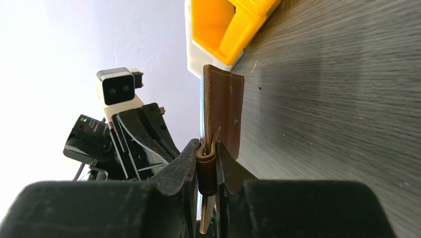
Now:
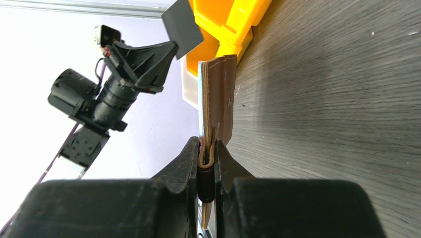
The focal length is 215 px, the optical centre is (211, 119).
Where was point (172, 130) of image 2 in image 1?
[177, 96]
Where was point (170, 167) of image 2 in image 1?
on the gripper
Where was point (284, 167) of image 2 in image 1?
hidden
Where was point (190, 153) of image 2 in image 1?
on the gripper
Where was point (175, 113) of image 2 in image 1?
[180, 78]
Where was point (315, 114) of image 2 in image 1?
[370, 137]
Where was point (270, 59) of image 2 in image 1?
[304, 38]
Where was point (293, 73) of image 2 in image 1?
[341, 67]
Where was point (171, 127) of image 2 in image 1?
[176, 93]
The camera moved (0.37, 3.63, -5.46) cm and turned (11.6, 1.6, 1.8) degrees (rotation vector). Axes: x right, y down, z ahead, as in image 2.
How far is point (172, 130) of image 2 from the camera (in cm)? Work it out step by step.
Match in image 1: (177, 96)
Lens distortion: small
Without the rotation = (177, 96) rotated by (-11.6, -1.6, -1.8) degrees = (171, 141)
Parallax in y = 141 - 130 = 11 px
Pixels from centre = 141 - 119 = 22 px
Depth = (focal length * move down - pixels from centre * move ahead) / parallax = (215 * 3.63 - 22 * (-5.46)) / 11 = (780.45 - (-120.12)) / 11 = 900.57 / 11 = 81.9 cm
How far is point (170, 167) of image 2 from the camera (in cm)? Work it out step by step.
Match in image 1: it moves with the camera, so can't triangulate
Depth by eye ~ 9.3 cm
